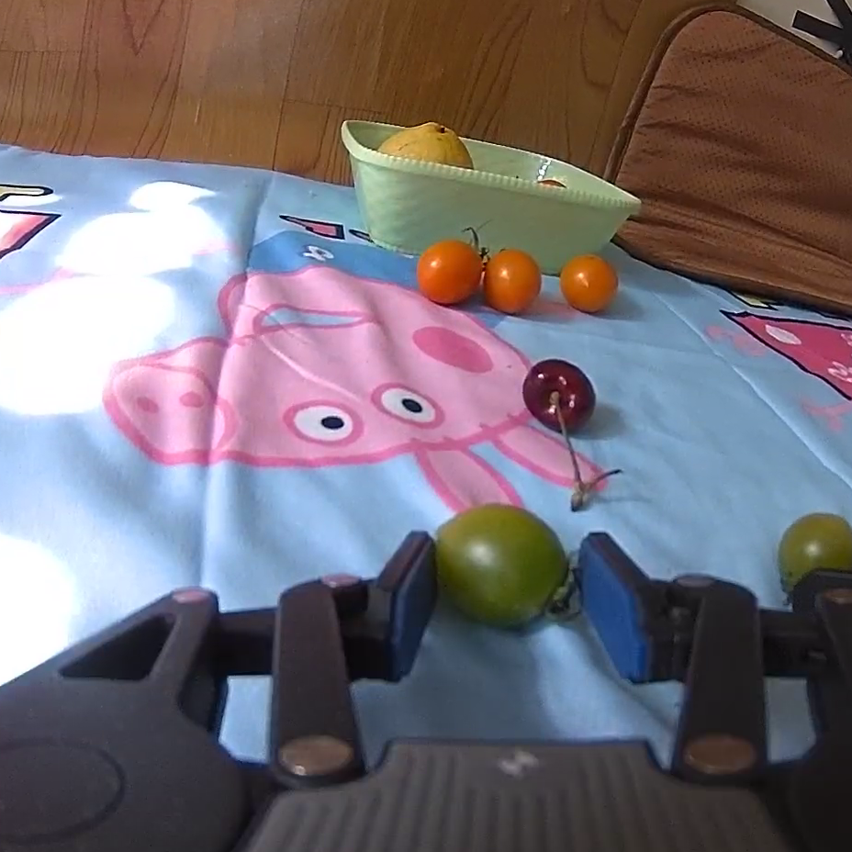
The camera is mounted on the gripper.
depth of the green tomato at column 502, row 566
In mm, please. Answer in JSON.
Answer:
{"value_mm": 147}
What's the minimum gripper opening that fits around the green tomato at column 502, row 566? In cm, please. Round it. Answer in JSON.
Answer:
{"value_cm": 3}
